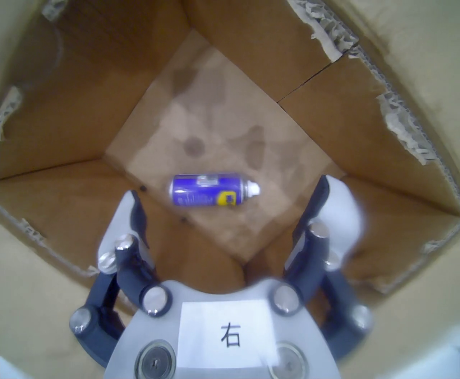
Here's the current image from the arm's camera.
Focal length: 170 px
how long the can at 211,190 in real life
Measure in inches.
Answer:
Approximately 4.8 in
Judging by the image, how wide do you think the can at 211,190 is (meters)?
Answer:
Approximately 0.042 m
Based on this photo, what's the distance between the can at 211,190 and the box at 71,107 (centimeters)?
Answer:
Approximately 16.0 cm
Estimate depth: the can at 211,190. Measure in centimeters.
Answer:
Approximately 21.9 cm
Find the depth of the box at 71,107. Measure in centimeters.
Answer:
Approximately 14.7 cm
